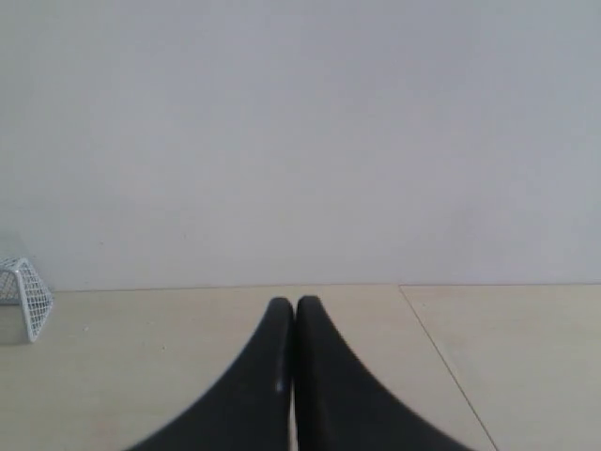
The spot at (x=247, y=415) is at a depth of 6.7 cm.
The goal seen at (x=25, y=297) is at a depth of 62.2 cm.
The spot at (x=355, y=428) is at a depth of 6.4 cm.
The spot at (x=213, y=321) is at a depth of 71.8 cm.
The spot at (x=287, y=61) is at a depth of 61.9 cm.
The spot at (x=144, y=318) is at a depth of 71.3 cm.
